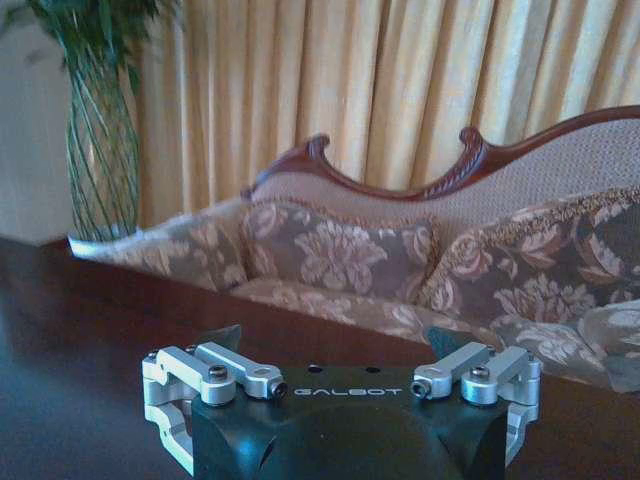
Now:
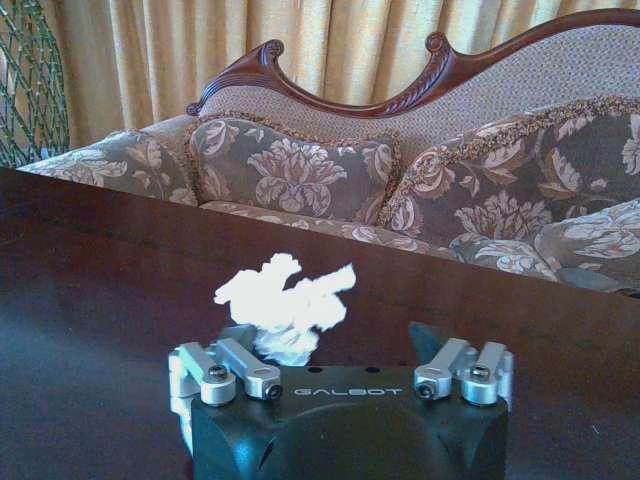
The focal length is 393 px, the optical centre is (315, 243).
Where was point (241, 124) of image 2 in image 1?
[290, 208]
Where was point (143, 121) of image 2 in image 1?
[200, 200]
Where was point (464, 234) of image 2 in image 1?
[504, 316]
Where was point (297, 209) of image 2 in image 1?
[339, 287]
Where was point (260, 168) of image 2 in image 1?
[306, 248]
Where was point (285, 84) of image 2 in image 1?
[330, 172]
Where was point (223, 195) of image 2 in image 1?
[271, 272]
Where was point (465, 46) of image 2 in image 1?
[498, 138]
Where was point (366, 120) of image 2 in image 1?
[405, 204]
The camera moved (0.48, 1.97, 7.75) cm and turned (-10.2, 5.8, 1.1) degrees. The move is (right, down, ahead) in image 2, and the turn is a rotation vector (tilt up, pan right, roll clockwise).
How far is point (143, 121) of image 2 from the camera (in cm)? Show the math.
Match in image 1: (200, 200)
Lens distortion: small
Without the rotation = (200, 200) rotated by (10.2, -5.8, -1.1) degrees = (148, 127)
Disparity in y = 127 − 121 = 6 px, too small to triangulate
Estimated depth ≈ 221.5 cm
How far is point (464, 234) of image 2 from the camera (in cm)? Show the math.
Match in image 1: (504, 316)
Lens distortion: small
Without the rotation = (504, 316) rotated by (10.2, -5.8, -1.1) degrees = (455, 241)
Disparity in x = 455 − 464 = -9 px, too small to triangulate
Estimated depth ≈ 114.8 cm
